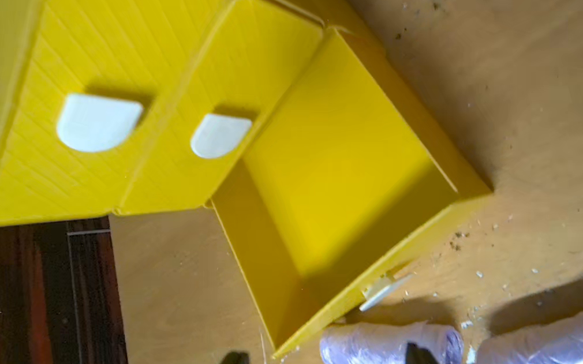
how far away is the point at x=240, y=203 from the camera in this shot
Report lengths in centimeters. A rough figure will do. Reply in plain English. The camera is separated from the point at x=240, y=203 by 36 cm.
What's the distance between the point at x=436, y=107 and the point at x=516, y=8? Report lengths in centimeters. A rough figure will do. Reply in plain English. The real-world distance between the point at x=436, y=107 and the point at x=516, y=8 is approximately 8 cm.
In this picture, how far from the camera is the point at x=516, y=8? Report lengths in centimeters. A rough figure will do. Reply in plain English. The depth of the point at x=516, y=8 is 23 cm.
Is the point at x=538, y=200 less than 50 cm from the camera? yes
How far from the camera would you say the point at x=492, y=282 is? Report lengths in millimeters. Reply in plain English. The z-distance from the camera to the point at x=492, y=282 is 247 mm.
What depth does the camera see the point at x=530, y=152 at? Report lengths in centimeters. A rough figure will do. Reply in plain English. The range from the camera to the point at x=530, y=152 is 23 cm.
